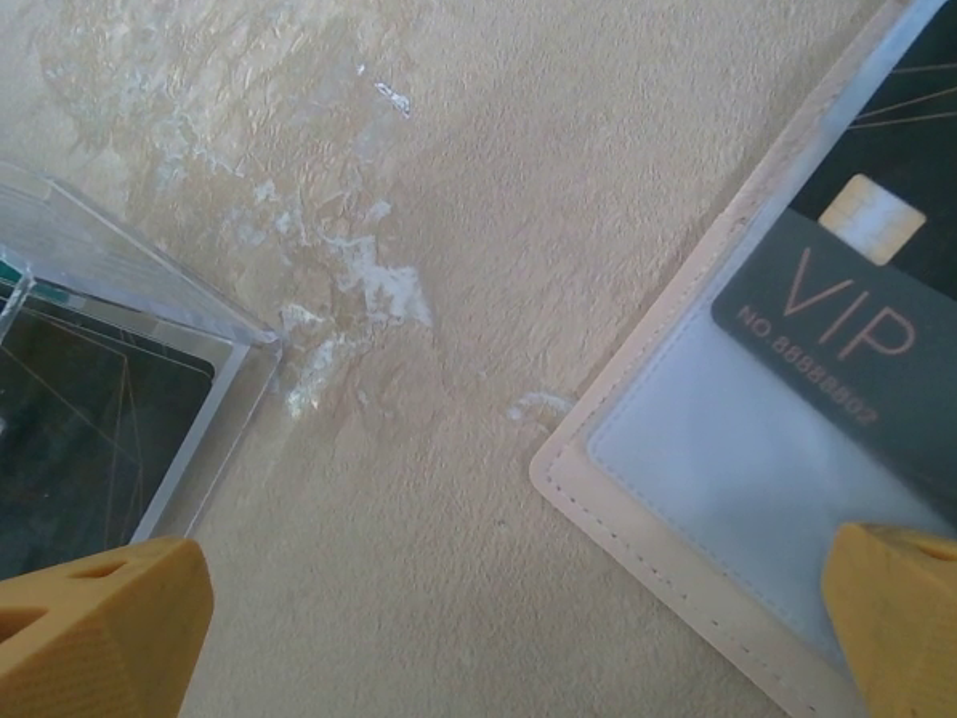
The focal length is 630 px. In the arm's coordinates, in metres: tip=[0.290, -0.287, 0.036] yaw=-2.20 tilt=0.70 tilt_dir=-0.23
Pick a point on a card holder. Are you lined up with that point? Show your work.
Card holder: at (690, 494)
Where the gripper would land if lowered straight down: (547, 537)
Error right in the image ≈ 0.025 m
Error up in the image ≈ 0.008 m
Image right, in the arm's axes = (cos(yaw), sin(yaw)) = (cos(-2.20), sin(-2.20)) = (-0.589, -0.808)
Image up, in the arm's axes = (-sin(yaw), cos(yaw)) = (0.808, -0.589)
Move = error right × image right + error up × image up = 0.025 × (-0.589, -0.808) + 0.008 × (0.808, -0.589) = (-0.008, -0.025) m
Goal = tip + move = (0.290, -0.287) + (-0.008, -0.025) = (0.282, -0.312) m
Distance to move = √((-0.008)² + (-0.025)²) = 0.026 m
Lined up (within 0.02 m)? 0.026 ≥ 0.02, so no
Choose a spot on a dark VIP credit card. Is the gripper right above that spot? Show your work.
Dark VIP credit card: at (898, 270)
Where the gripper would land if lowered straight down: (547, 537)
Error right in the image ≈ 0.058 m
Error up in the image ≈ 0.044 m
Image right, in the arm's axes = (cos(yaw), sin(yaw)) = (cos(-2.20), sin(-2.20)) = (-0.589, -0.808)
Image up, in the arm's axes = (-sin(yaw), cos(yaw)) = (0.808, -0.589)
Move = error right × image right + error up × image up = 0.058 × (-0.589, -0.808) + 0.044 × (0.808, -0.589) = (0.001, -0.073) m
Goal = tip + move = (0.290, -0.287) + (0.001, -0.073) = (0.291, -0.360) m
Distance to move = √(0.001² + (-0.073)²) = 0.073 m
Lined up (within 0.02 m)? 0.073 ≥ 0.02, so no
